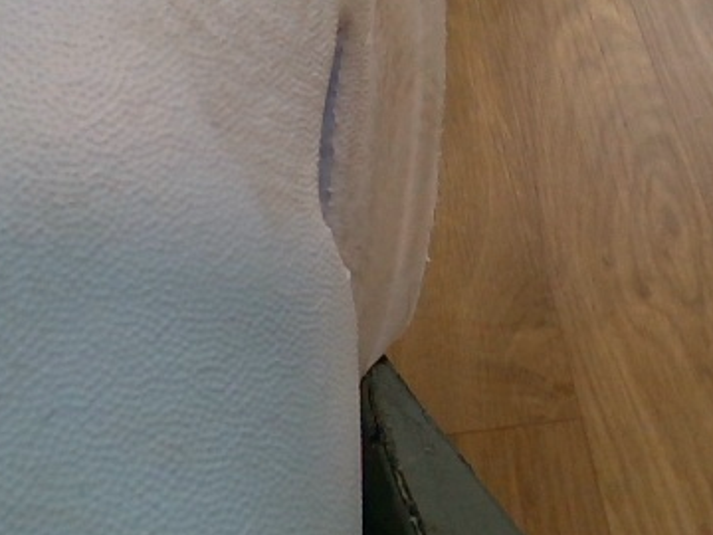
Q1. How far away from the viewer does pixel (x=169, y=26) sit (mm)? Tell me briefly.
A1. The z-distance from the camera to pixel (x=169, y=26) is 62 mm.

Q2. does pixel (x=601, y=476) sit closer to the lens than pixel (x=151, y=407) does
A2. no

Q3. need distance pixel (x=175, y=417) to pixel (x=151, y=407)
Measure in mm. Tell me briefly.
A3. Pixel (x=151, y=407) lies at a distance from pixel (x=175, y=417) of about 2 mm.

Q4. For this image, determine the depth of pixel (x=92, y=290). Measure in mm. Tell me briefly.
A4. Pixel (x=92, y=290) appears at a camera distance of 59 mm.

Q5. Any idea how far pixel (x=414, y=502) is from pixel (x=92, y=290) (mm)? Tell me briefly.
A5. The real-world distance between pixel (x=414, y=502) and pixel (x=92, y=290) is approximately 36 mm.

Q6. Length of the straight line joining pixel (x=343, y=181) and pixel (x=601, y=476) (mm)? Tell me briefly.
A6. The actual distance between pixel (x=343, y=181) and pixel (x=601, y=476) is close to 378 mm.

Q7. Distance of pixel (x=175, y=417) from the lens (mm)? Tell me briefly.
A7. The distance from the camera to pixel (x=175, y=417) is 61 mm.

